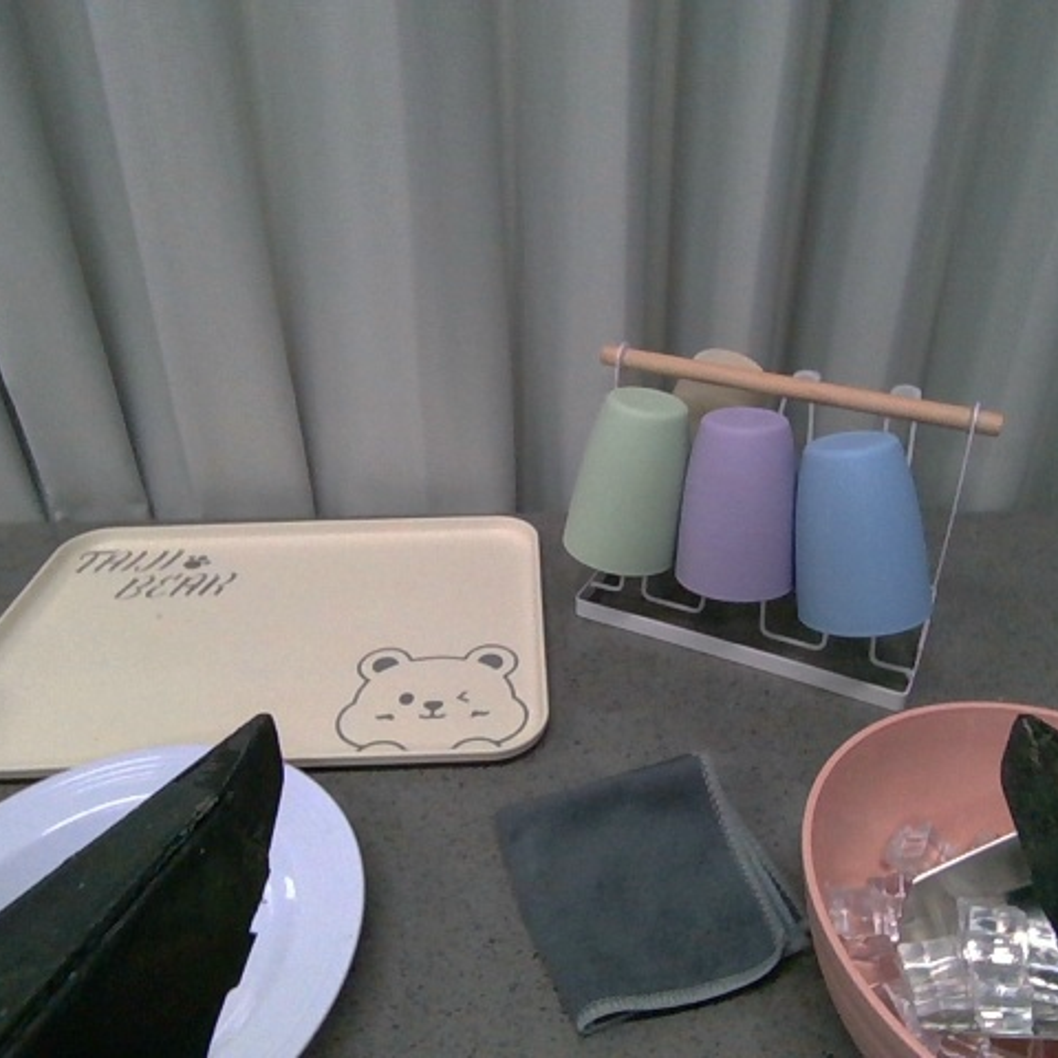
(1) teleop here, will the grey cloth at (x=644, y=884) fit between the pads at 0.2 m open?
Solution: Yes
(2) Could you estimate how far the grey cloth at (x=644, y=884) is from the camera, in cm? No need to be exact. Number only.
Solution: 42
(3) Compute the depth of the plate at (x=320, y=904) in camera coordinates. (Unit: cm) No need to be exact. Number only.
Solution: 39
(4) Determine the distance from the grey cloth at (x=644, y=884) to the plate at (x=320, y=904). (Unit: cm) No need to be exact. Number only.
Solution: 15
